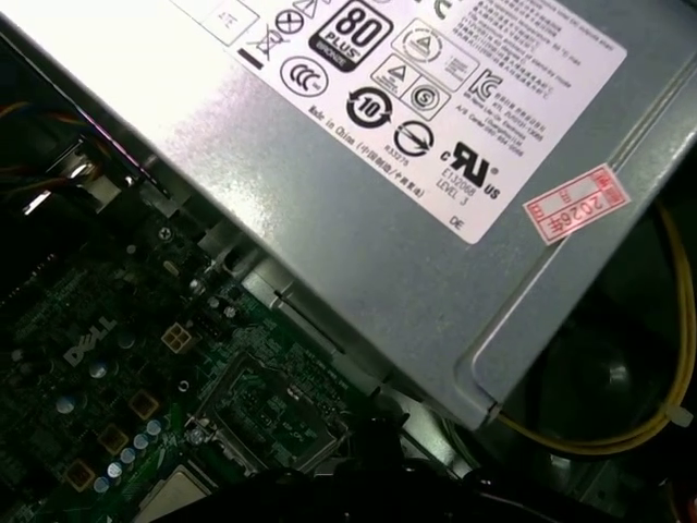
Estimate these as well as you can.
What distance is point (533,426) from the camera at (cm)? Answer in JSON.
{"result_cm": 19.9}

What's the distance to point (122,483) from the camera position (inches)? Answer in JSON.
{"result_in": 7.0}

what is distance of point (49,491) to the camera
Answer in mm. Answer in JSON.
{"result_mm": 179}

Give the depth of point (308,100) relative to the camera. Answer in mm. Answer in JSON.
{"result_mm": 64}

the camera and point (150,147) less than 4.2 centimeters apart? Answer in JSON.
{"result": false}

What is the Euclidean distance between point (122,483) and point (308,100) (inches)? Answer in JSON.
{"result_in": 7.3}

